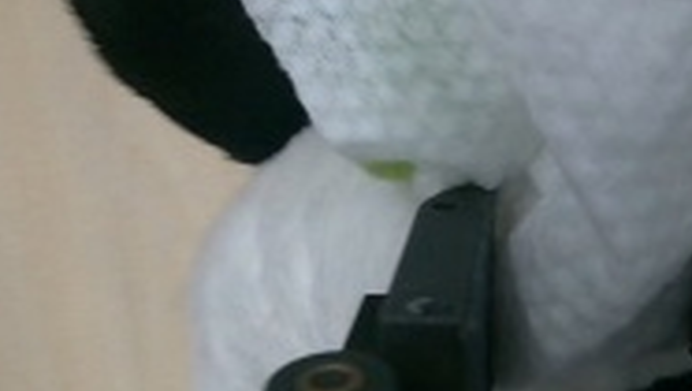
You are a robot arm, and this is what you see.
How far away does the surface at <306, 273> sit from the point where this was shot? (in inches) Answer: 4.4
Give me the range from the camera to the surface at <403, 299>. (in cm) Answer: 7.6
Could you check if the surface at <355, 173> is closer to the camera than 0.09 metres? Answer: no
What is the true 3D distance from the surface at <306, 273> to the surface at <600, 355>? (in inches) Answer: 1.6
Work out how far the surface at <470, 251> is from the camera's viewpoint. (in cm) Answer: 8.5
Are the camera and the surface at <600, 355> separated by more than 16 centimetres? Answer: no
